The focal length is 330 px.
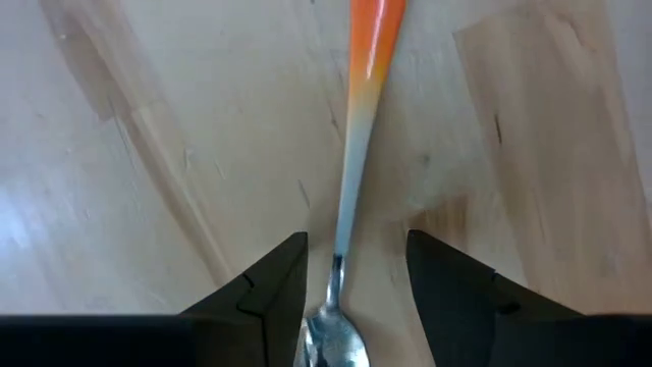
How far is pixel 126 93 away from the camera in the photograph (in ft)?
0.333

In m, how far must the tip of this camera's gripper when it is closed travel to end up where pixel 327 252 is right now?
0.011

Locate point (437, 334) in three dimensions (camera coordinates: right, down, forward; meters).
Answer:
(0.028, 0.038, 0.084)

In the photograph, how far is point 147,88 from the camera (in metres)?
0.101

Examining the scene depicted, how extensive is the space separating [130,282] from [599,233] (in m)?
0.162

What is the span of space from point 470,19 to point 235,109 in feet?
0.244

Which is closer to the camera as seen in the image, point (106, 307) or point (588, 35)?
point (588, 35)

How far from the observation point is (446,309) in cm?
7.8

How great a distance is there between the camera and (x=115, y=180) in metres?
0.108

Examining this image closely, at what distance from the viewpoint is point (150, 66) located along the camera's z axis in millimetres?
100

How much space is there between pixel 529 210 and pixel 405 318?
0.056 m

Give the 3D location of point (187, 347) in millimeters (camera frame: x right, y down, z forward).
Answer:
(-16, 18, 36)

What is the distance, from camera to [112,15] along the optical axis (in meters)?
0.097

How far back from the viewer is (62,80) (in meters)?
0.101

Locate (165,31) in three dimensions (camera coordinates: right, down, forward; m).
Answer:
(-0.049, -0.046, 0.097)

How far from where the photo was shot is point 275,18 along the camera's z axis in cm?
9.6

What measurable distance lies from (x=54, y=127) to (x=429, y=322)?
128mm

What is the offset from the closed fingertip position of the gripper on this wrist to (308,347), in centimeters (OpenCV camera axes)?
(-1.8, 3.8, 0.8)

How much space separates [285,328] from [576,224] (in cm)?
10.0

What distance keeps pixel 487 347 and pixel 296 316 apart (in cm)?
4.5

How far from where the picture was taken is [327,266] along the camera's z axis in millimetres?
113

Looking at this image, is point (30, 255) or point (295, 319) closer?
point (295, 319)

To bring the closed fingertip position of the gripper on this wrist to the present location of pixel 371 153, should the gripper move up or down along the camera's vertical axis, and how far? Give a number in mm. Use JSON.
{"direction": "up", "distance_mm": 30}

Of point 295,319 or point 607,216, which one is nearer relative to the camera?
point 295,319

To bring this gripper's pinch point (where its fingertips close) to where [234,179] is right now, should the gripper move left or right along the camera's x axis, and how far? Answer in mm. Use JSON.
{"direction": "left", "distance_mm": 41}
